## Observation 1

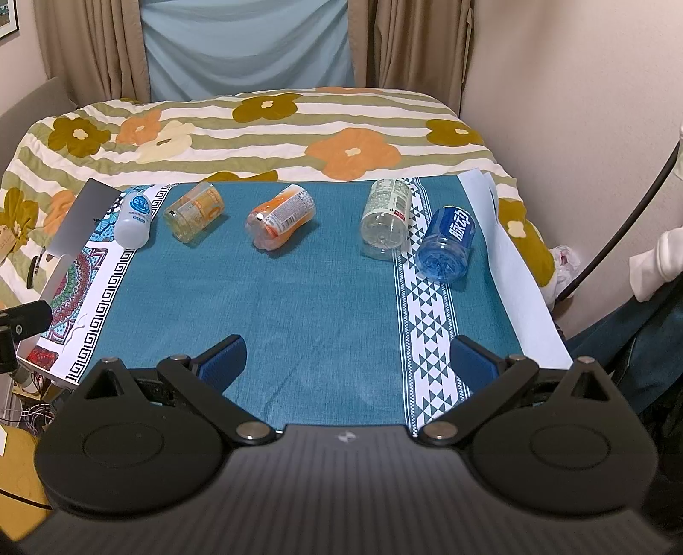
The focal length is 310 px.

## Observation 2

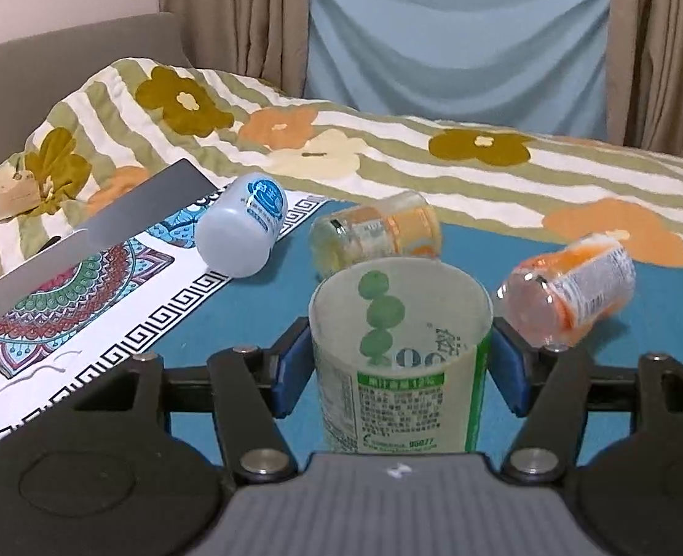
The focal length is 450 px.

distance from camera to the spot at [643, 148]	121.7 centimeters
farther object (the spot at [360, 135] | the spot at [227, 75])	the spot at [227, 75]
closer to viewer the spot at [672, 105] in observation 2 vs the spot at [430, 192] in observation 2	the spot at [430, 192] in observation 2
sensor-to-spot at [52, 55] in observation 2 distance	108.3 centimeters
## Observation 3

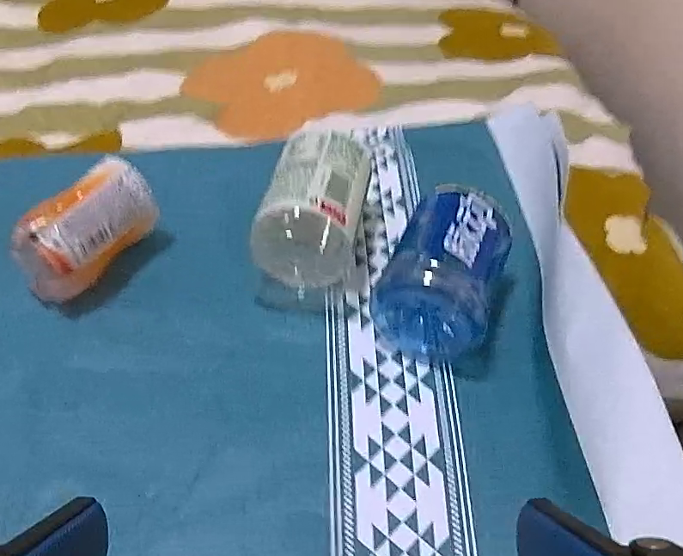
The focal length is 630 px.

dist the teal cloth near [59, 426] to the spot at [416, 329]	20.6 centimeters
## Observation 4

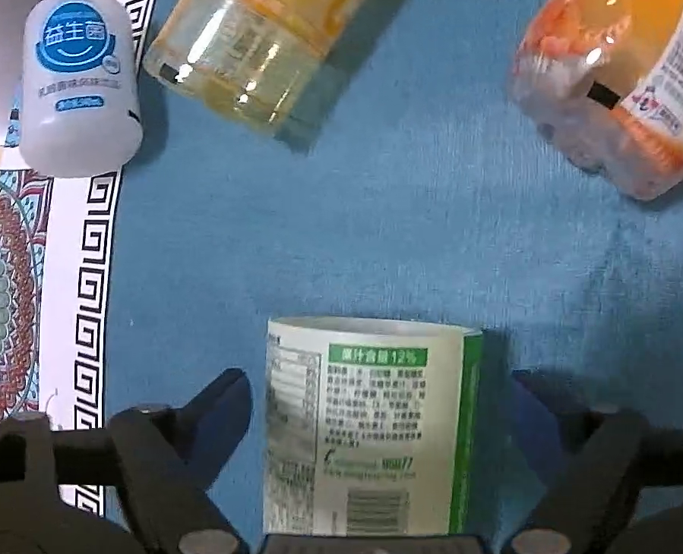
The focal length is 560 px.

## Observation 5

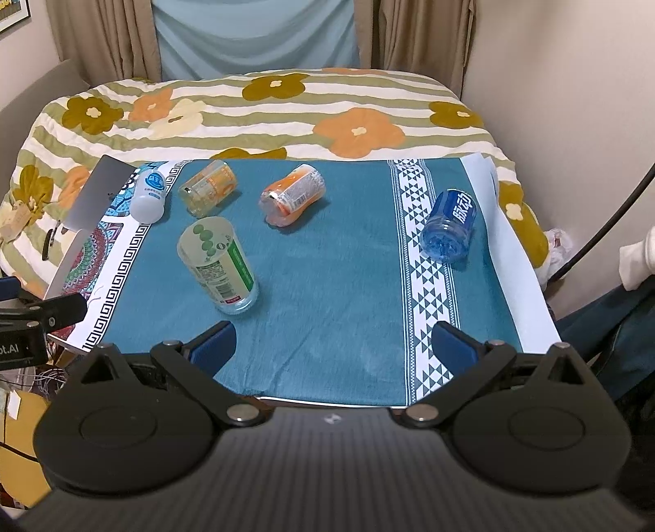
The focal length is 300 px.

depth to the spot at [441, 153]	80.7 centimeters
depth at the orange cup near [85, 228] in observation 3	35.7 centimeters
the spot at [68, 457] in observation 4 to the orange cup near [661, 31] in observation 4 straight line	14.8 centimeters
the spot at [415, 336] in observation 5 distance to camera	33.3 centimeters
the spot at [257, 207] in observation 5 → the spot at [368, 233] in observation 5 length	17.5 centimeters
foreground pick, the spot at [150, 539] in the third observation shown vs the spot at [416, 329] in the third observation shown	the spot at [150, 539] in the third observation shown
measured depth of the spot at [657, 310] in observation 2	28.3 centimeters
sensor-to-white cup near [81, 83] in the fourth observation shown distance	21.6 centimeters
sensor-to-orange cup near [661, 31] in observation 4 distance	10.5 centimeters
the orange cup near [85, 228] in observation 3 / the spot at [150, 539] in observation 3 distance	18.3 centimeters
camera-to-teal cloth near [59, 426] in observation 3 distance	32.5 centimeters
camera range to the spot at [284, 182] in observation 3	38.0 centimeters
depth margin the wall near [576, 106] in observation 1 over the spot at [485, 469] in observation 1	60.1 centimeters
